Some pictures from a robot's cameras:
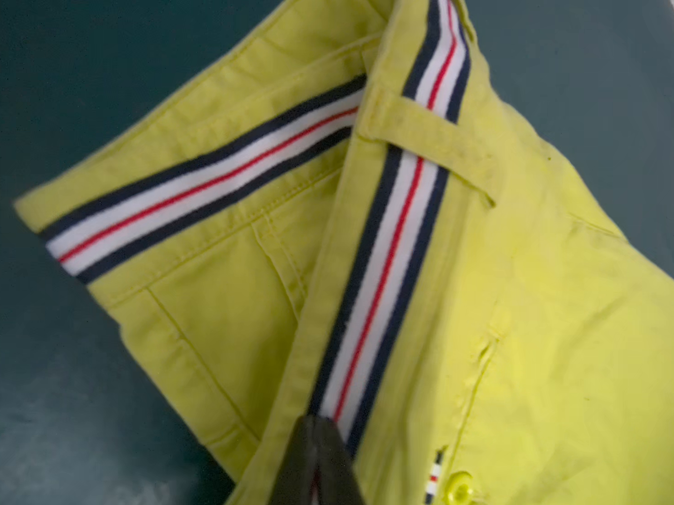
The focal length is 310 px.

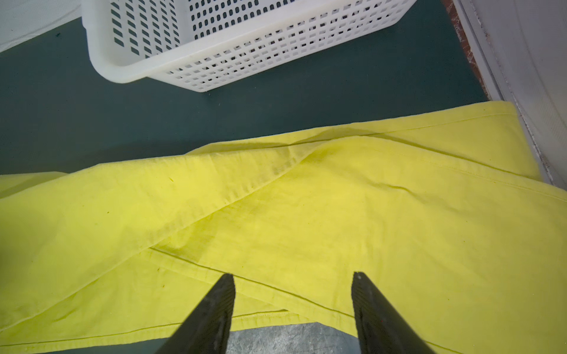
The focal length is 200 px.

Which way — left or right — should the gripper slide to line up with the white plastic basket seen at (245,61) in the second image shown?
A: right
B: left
B: left

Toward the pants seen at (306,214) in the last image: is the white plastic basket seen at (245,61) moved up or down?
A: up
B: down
B: down

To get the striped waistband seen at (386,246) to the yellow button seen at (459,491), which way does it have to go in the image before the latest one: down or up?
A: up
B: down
B: down

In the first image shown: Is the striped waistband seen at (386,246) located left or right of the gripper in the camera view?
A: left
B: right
B: right

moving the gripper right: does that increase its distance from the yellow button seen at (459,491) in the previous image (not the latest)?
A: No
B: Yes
A: No

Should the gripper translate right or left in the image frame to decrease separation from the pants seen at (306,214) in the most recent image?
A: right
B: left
A: right

